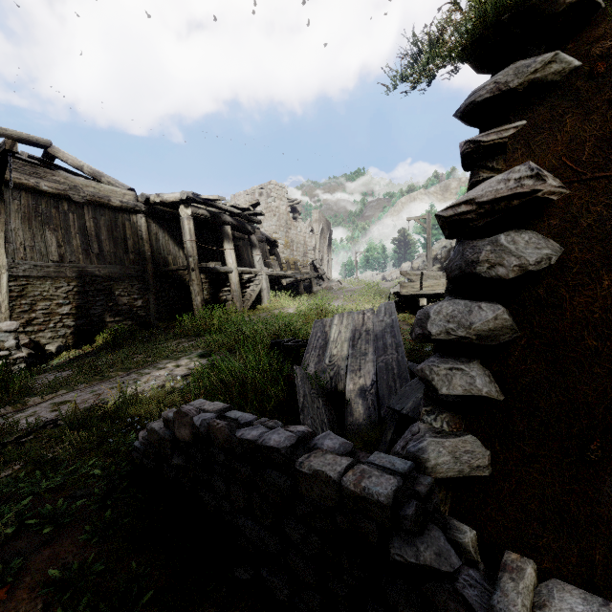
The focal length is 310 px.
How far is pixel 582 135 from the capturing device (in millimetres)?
1179

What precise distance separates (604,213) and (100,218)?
12.7m

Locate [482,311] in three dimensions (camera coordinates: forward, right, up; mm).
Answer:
(1196, 690, -21)

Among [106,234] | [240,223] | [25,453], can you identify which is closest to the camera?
[25,453]

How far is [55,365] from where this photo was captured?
22.6ft

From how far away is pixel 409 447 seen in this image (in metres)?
1.33

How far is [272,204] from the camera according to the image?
27859mm

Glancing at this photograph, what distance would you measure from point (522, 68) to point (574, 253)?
2.62 ft

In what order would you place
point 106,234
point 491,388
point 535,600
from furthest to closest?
point 106,234
point 491,388
point 535,600

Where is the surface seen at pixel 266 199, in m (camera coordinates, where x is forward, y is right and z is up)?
(28.38, -3.68, 9.89)

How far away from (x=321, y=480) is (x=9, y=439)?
4113 millimetres

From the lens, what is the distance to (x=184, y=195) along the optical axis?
10.9 m

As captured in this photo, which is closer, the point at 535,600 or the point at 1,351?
the point at 535,600

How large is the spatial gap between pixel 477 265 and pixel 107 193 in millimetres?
12845

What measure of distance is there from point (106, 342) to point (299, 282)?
1248 centimetres

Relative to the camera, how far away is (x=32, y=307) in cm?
832

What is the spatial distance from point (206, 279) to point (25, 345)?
766cm

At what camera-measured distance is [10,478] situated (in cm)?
287

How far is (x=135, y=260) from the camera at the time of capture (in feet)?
37.7

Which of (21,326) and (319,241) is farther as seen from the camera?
(319,241)

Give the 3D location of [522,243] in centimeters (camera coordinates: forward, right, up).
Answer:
(119, 84, 24)

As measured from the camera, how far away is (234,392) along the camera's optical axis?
361 centimetres
